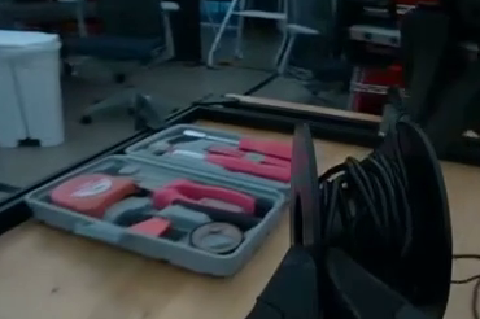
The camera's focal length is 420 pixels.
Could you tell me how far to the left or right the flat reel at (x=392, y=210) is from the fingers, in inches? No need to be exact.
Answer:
1 in to the right
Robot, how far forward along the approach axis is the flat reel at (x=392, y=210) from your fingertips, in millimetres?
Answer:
approx. 20 mm
